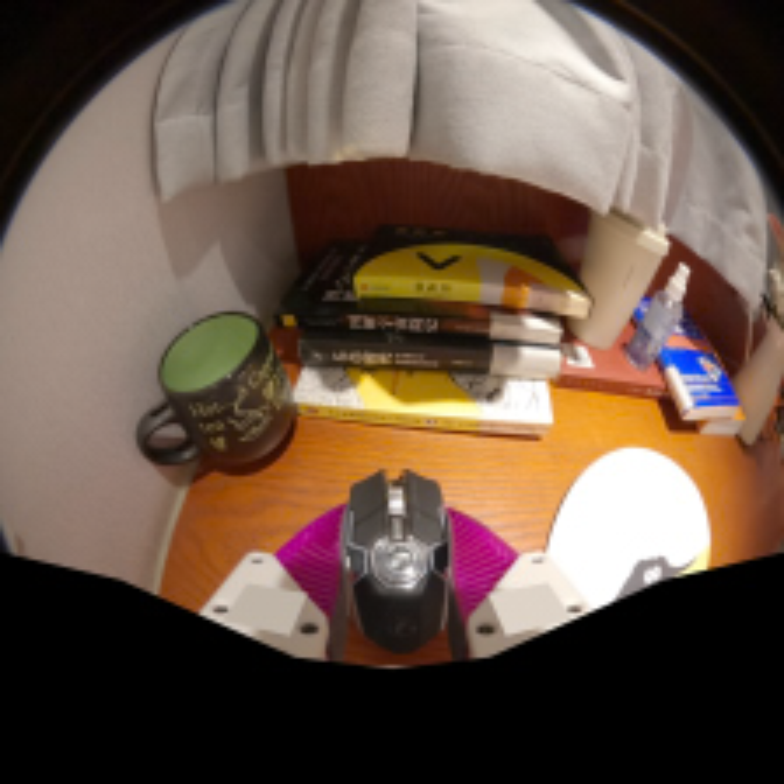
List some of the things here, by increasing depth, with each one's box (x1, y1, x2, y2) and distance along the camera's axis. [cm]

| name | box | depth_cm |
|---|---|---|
| black mug | [136, 312, 294, 469] | 15.8 |
| beige cup | [567, 214, 668, 350] | 19.7 |
| book | [294, 368, 553, 438] | 24.0 |
| book | [298, 329, 560, 378] | 24.8 |
| book | [276, 242, 564, 343] | 25.7 |
| book | [354, 224, 592, 318] | 25.9 |
| book | [553, 326, 668, 399] | 26.3 |

